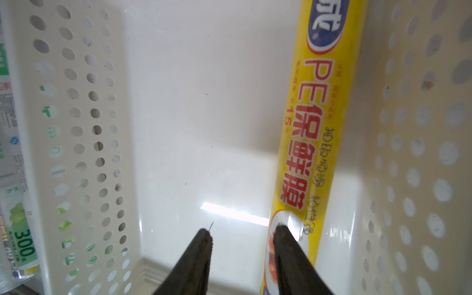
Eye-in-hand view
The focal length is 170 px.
What left-right and up-down translation of the end effector aligns it with the shallow white plastic basket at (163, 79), leaving depth alone? (Unit: cm) Use a full sentence.
Answer: Lining up the fingers on the shallow white plastic basket means moving them 7.8 centimeters to the left and 6.9 centimeters up.
what depth is the shallow white plastic basket at
(Unit: cm) Use a full sentence.
Answer: From the viewpoint of this photo, the shallow white plastic basket is 16.7 centimeters away.
